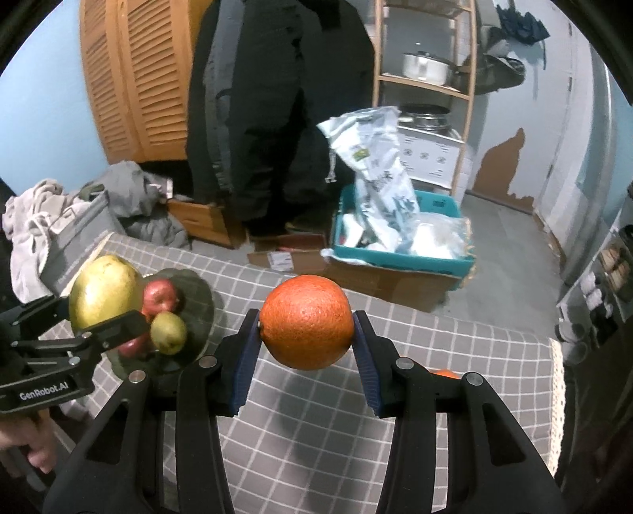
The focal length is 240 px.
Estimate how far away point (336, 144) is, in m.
0.475
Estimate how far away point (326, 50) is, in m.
0.440
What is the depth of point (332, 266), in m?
0.587
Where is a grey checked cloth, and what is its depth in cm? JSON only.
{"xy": [306, 446], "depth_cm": 25.1}
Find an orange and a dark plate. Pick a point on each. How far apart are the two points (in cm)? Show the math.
Orange: pixel (306, 324), depth ≈ 9.5 cm
Dark plate: pixel (196, 307), depth ≈ 41.5 cm
Offset across the image ≈ 21.5 cm
Depth offset = 41.5 - 9.5 = 32.0 cm
Straight-line distance = sqrt(offset across the image^2 + depth offset^2) = sqrt(21.5^2 + 32.0^2) = 38.6 cm
